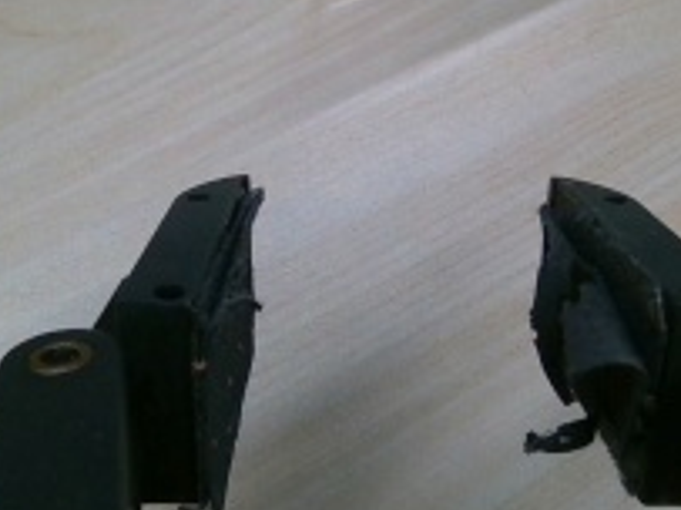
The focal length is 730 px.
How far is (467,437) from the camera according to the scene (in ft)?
0.435

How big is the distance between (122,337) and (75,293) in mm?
73

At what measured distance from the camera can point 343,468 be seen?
12.9cm

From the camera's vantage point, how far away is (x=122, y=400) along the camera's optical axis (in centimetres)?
6.4

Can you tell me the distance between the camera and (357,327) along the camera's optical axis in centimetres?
14.1

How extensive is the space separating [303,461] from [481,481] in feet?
0.102

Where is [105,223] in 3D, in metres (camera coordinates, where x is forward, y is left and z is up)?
(0.147, 0.047, 0.007)

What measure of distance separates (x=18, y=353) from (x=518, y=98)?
13.0 centimetres

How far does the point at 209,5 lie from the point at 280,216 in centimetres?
6.2

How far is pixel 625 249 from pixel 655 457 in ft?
0.072

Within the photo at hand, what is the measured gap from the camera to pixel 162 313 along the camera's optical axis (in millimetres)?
72

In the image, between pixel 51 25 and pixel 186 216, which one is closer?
pixel 186 216

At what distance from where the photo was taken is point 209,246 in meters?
0.084

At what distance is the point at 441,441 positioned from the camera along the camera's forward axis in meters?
0.132

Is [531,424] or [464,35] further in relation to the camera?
[464,35]

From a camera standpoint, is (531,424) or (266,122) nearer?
(531,424)

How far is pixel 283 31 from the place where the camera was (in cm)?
17.2

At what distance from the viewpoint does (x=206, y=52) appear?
0.168 m

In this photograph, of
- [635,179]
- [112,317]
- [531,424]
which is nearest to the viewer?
[112,317]

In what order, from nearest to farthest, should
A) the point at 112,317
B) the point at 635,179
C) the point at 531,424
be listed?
the point at 112,317
the point at 531,424
the point at 635,179

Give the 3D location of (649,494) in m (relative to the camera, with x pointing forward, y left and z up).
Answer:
(0.078, -0.032, -0.025)

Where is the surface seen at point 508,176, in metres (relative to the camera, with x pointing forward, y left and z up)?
(0.158, -0.037, 0.017)
